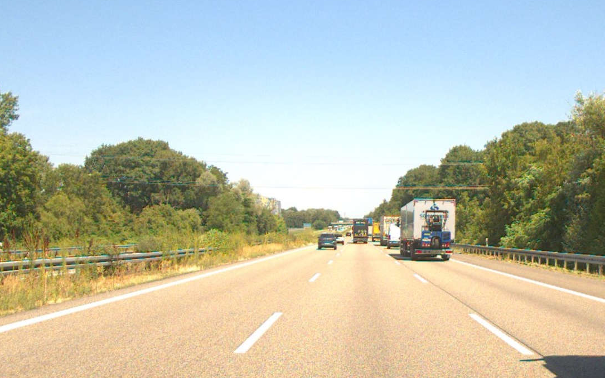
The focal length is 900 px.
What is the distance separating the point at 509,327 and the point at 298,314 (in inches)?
171

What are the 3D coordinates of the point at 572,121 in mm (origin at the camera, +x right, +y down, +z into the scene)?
(15995, -3836, 52371)

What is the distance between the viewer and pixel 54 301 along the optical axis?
20.7m

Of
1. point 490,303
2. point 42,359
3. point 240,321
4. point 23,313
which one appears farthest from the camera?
point 490,303

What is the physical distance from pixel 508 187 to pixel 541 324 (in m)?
57.4

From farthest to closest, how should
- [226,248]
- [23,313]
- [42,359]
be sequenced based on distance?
[226,248]
[23,313]
[42,359]

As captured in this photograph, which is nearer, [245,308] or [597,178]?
[245,308]

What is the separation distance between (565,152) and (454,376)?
4884 centimetres

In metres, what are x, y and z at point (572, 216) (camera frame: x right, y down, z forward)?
(15.53, 1.50, 50.76)

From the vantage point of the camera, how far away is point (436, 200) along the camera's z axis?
2112 inches

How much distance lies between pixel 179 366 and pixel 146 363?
386 mm

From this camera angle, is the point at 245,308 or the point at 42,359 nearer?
the point at 42,359

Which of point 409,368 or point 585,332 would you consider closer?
point 409,368

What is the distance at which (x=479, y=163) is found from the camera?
74.6m

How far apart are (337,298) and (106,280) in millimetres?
9297

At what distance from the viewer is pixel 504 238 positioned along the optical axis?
229 ft

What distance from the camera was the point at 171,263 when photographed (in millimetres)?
37075

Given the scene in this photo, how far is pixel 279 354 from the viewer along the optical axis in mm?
11522

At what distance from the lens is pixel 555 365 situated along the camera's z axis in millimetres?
10395

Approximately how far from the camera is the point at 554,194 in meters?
52.8

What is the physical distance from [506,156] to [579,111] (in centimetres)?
2132

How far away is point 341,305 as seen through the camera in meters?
19.7

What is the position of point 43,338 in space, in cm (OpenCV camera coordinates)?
(-377, 209, 1344)
